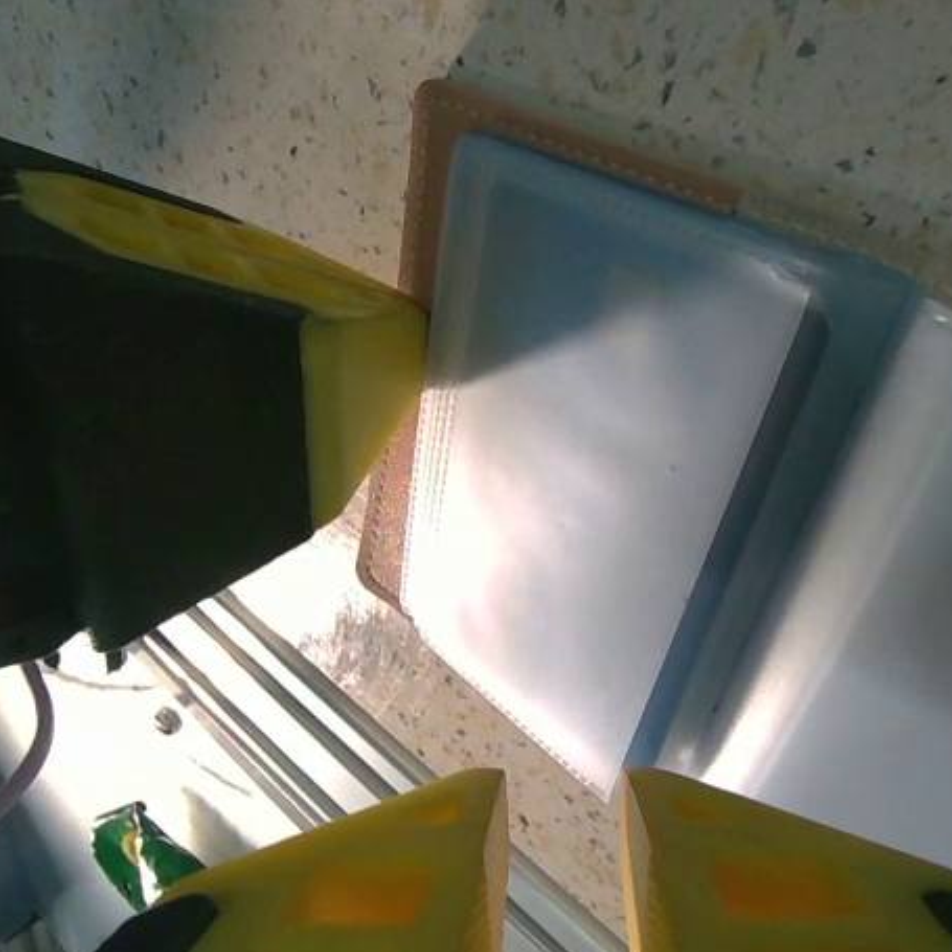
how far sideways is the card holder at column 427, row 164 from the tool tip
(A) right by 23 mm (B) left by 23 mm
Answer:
(B)
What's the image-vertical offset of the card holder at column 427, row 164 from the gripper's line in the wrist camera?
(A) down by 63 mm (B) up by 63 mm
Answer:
(B)
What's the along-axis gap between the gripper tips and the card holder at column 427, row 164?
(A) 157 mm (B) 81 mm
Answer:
(B)
